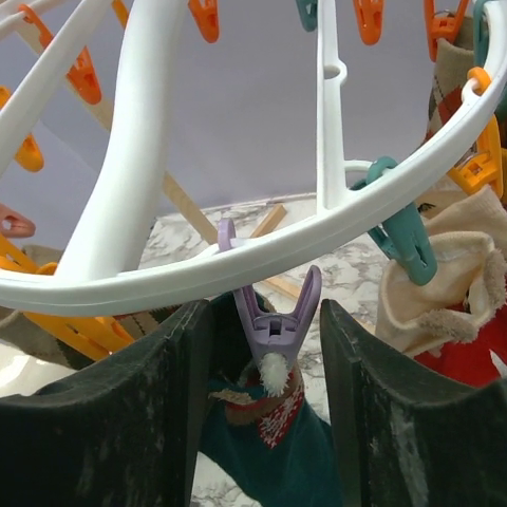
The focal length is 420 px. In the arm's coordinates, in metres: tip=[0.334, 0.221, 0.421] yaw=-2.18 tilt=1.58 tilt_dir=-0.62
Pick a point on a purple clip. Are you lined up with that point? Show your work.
Purple clip: pixel (280, 333)
Spot straight below the gripper: (263, 310)
Offset right in the image ≈ 0.004 m
Offset up in the image ≈ -0.007 m
Image right, in the arm's axes = (cos(yaw), sin(yaw)) = (cos(-2.18), sin(-2.18)) = (-0.572, -0.820)
Image up, in the arm's axes = (-sin(yaw), cos(yaw)) = (0.820, -0.572)
Move = offset right × image right + offset up × image up = 0.004 × (-0.572, -0.820) + (-0.007) × (0.820, -0.572) = (-0.008, 0.001) m
New position = tip + move = (0.334, 0.221) + (-0.008, 0.001) = (0.326, 0.222) m
Length of the move = √((-0.008)² + 0.001²) = 0.008 m
Lined up (within 0.02 m)? 0.008 < 0.02, so yes
